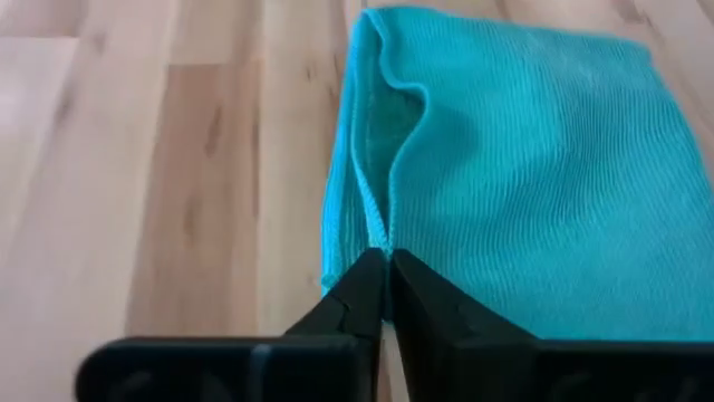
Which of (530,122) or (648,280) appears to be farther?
(530,122)

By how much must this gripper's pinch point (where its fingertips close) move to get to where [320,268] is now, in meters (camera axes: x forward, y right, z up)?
(0.026, -0.025, -0.005)

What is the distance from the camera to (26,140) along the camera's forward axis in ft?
0.487

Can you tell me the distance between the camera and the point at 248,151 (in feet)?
0.507

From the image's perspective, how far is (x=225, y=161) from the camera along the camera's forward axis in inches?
5.97

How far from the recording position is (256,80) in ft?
0.562

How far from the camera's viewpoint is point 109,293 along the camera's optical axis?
12.6cm

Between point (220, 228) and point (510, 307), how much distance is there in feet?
0.365

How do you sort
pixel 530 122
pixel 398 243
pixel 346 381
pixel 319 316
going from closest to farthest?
pixel 346 381, pixel 319 316, pixel 398 243, pixel 530 122

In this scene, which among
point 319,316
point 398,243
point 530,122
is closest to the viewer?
point 319,316

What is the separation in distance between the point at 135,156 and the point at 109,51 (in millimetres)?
64

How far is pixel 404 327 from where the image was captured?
0.083 metres

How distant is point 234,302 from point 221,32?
0.449 ft

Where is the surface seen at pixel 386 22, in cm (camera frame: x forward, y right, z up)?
(17.9, 1.3, 9.0)

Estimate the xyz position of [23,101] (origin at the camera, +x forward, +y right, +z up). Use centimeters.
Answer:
(15.7, -14.7, 4.5)

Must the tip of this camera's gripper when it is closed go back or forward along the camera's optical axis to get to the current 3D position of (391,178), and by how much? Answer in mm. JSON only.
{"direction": "forward", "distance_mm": 32}

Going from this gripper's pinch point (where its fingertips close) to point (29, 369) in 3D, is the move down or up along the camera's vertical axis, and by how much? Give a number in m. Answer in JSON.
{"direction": "down", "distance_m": 0.033}

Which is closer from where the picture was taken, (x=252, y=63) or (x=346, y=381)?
(x=346, y=381)

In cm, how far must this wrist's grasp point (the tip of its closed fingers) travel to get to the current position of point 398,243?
2.2

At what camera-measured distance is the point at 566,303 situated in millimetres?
131

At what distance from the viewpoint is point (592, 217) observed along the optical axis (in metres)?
0.145

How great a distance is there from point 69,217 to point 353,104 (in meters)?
0.120

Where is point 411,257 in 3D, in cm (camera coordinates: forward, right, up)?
(9.7, 1.4, -1.4)

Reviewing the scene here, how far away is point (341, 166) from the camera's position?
0.145 metres

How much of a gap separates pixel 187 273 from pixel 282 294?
0.036 m

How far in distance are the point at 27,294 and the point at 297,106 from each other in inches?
4.83
